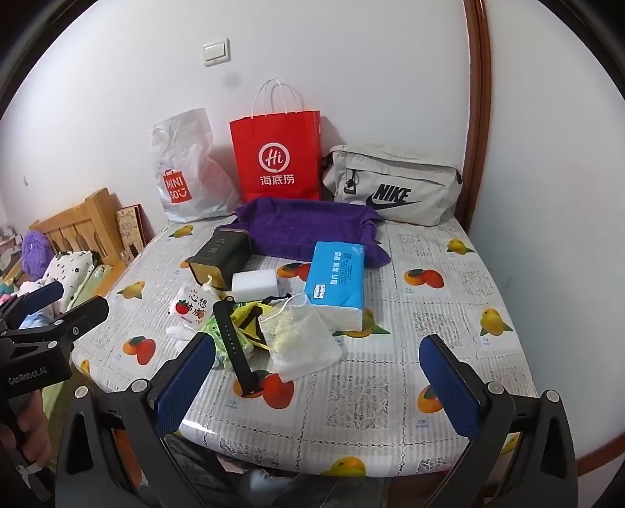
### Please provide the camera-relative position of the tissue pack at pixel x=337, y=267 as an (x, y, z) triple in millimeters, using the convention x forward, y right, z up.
(382, 31, -2)

